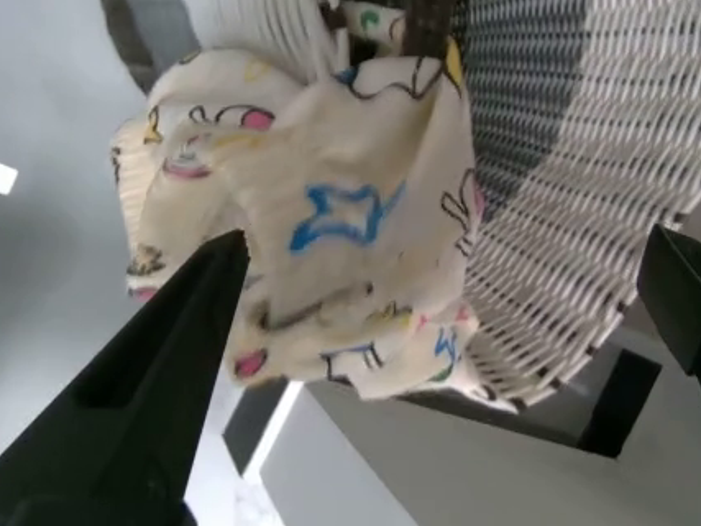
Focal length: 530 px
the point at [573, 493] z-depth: 706mm
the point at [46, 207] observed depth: 566mm
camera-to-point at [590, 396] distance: 1075mm
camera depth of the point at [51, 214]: 569mm
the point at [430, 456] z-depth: 591mm
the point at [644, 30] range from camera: 371mm
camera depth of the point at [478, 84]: 522mm
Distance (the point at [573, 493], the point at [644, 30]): 604mm
